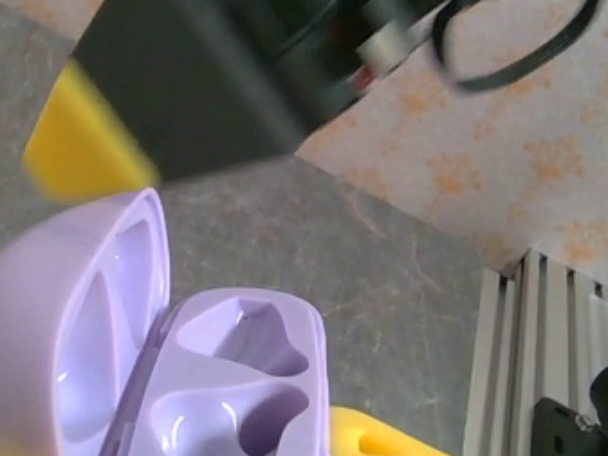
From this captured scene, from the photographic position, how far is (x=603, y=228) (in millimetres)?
732

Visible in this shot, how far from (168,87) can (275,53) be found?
0.085 feet

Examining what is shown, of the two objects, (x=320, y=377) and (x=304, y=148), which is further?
(x=304, y=148)

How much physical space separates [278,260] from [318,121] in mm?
419

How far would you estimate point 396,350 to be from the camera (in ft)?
1.842

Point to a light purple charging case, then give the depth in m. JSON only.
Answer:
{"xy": [222, 451], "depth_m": 0.076}

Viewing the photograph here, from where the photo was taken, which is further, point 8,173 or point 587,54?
point 587,54

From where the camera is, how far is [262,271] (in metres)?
0.566

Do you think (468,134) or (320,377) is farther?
(468,134)

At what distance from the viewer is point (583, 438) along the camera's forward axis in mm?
556

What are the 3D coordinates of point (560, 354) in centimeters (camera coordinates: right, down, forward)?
(21.7, 10.7, 64.3)

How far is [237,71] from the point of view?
0.517ft

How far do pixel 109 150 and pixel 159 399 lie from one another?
3.84 inches

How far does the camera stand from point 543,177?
722 millimetres

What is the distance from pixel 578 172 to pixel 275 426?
0.688m

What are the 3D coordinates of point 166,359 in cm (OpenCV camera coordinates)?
(-1.6, 1.5, 8.1)

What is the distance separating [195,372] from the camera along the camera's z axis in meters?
0.079

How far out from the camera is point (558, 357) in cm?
63.9
